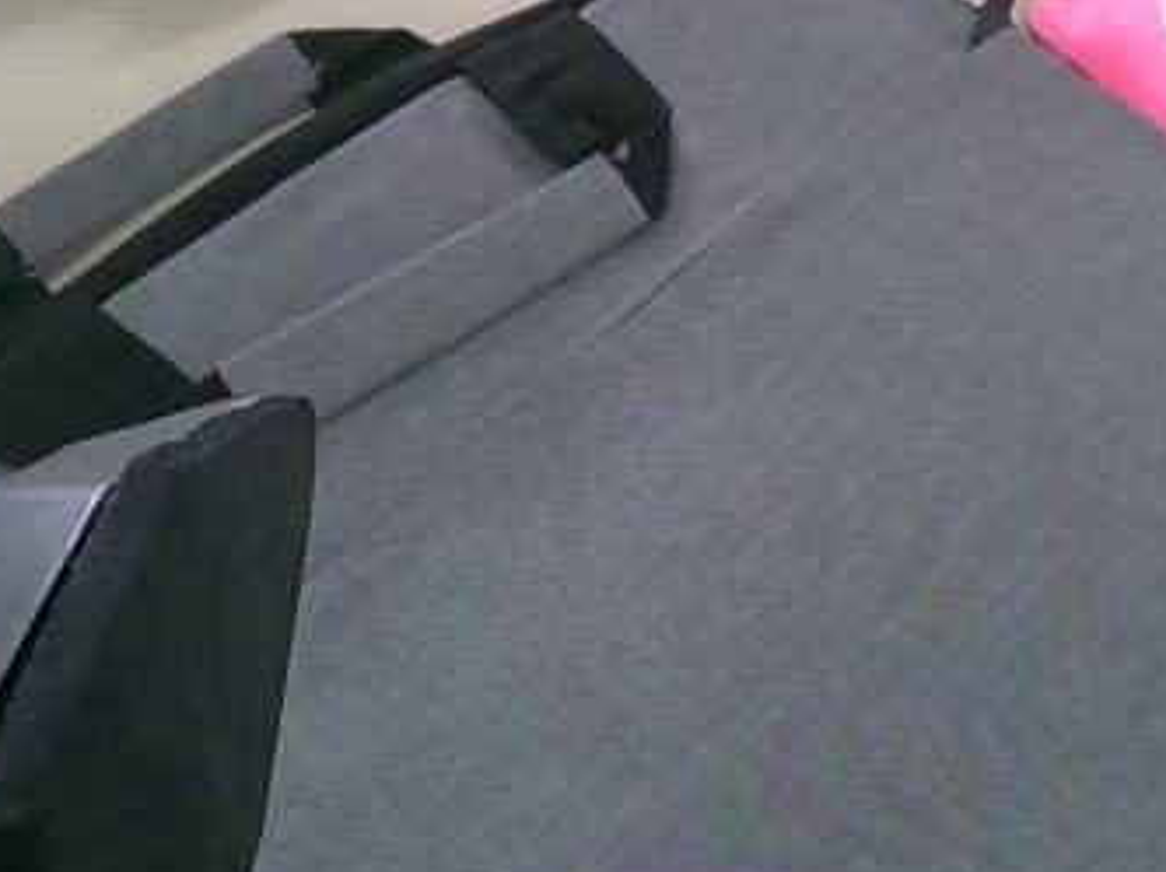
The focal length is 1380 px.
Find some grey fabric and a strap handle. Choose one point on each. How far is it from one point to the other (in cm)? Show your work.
Grey fabric: pixel (89, 197), depth ≈ 36.2 cm
Strap handle: pixel (5, 267), depth ≈ 34.3 cm
Difference across the image ≈ 2.3 cm
Depth difference = 36.2 - 34.3 = 1.9 cm
Total distance = √(difference across the image² + depth difference²) = √(2.3² + 1.9²) = 3.0 cm
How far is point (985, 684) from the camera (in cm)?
25.7
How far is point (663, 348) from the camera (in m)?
0.297
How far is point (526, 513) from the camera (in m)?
0.273
